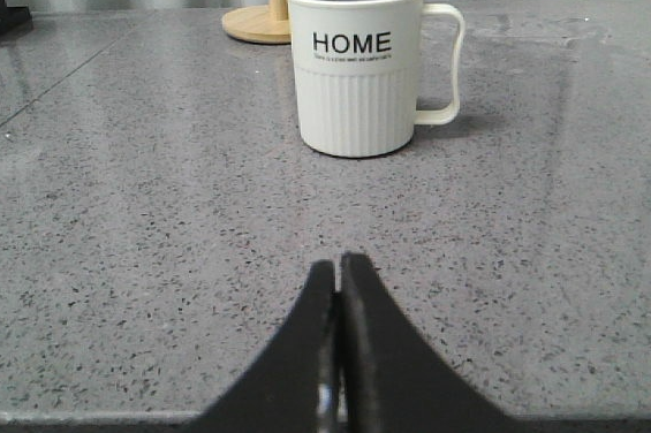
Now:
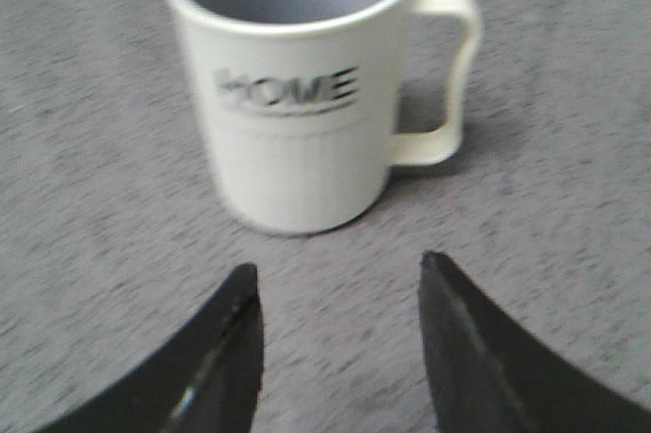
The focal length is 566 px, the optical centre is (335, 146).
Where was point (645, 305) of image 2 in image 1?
[582, 189]
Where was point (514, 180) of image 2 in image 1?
[500, 140]
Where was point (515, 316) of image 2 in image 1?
[496, 191]
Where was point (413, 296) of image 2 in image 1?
[431, 183]
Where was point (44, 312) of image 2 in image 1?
[195, 184]
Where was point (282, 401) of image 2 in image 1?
[347, 218]
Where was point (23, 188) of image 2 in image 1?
[172, 138]
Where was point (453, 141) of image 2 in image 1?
[455, 109]
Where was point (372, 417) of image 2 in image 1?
[403, 224]
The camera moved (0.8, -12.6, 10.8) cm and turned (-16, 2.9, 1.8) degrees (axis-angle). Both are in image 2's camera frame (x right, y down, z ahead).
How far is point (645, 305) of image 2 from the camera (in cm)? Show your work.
In image 1: (582, 189)
Lens distortion: small
With the camera's turn undone = (582, 189) rotated by (16, -2.9, -1.8) degrees = (552, 23)
Disparity in y = 23 - 305 = -282 px
Pixels from centre = 23 - 146 = -123 px
Depth = (focal length * move down - pixels from centre * move ahead) / disparity = (566 * (-12.6) - (-123) * 10.8) / (-282) = (-7131.6 - (-1328.4)) / (-282) = -5803.2 / (-282) = 20.6 cm
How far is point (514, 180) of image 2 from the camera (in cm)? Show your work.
In image 1: (500, 140)
Lens distortion: small
With the camera's turn undone = (500, 140) rotated by (16, -2.9, -1.8) degrees = (473, -27)
Disparity in y = -27 - 180 = -207 px
Pixels from centre = -27 - 146 = -173 px
Depth = (focal length * move down - pixels from centre * move ahead) / disparity = (566 * (-12.6) - (-173) * 10.8) / (-207) = (-7131.6 - (-1868.4)) / (-207) = -5263.2 / (-207) = 25.4 cm
